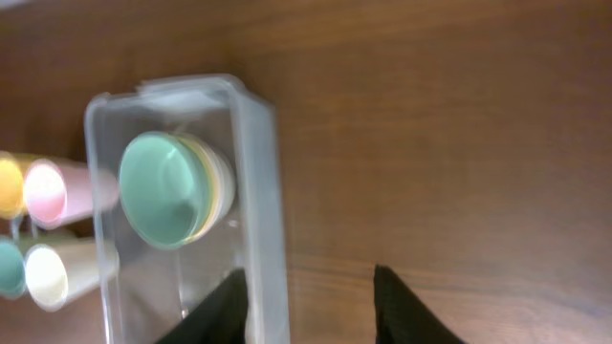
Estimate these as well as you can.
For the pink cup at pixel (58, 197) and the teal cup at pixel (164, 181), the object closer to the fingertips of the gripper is the teal cup.
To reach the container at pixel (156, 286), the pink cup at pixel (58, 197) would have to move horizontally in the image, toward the right.
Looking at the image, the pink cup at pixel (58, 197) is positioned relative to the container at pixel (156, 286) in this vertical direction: up.
